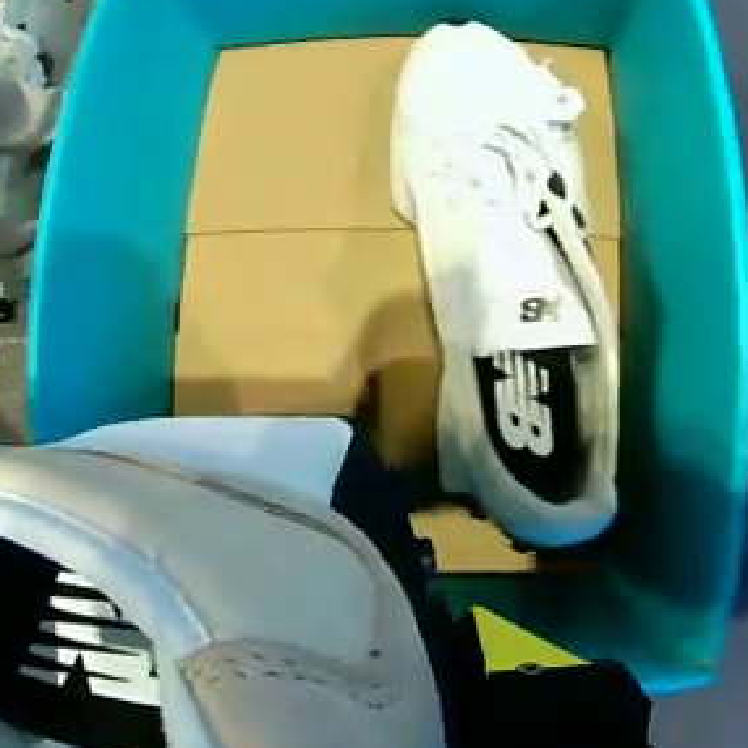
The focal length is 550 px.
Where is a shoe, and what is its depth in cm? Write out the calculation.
Position in the image: (487, 163)
Edges: (429, 296), (594, 271)
Span in pixels = √((594 - 429)² + (296 - 271)²) = 167 px
True span ≈ 7.4 cm
Distance = focal length · true span / span in pixels = 550 · 7.4 / 167 = 24.4 cm
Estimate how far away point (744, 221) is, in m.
0.189
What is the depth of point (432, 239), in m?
0.245
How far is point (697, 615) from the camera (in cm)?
20.8
